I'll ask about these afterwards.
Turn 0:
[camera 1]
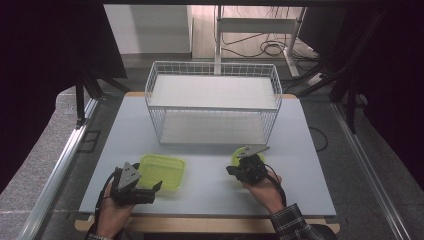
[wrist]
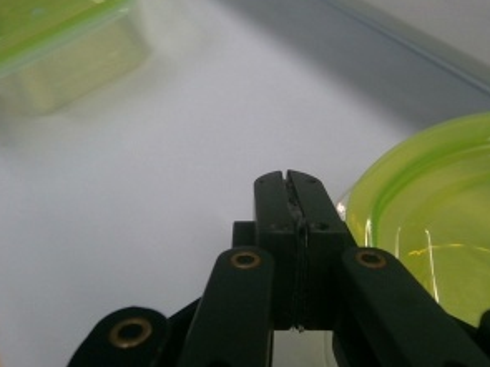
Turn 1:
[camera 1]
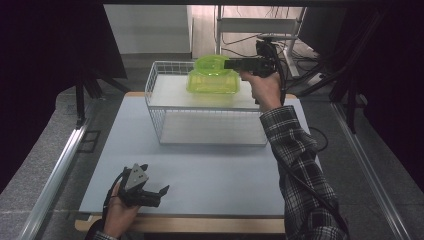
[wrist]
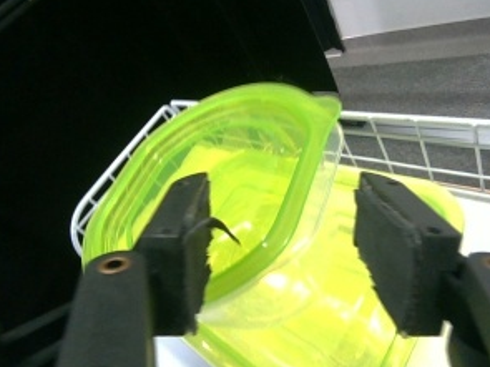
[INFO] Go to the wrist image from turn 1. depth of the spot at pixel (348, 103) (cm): 157.6
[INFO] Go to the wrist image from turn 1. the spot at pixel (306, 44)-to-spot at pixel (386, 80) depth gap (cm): 27.4
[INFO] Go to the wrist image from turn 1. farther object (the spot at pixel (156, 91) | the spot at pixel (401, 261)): spot at pixel (156, 91)
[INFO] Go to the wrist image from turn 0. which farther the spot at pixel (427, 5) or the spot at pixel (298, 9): spot at pixel (298, 9)
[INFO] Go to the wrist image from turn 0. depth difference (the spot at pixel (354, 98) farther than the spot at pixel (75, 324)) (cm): 2.9
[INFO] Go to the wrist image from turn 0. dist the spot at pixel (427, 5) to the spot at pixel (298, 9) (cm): 7.6
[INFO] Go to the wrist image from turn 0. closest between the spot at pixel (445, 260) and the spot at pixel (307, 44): spot at pixel (445, 260)
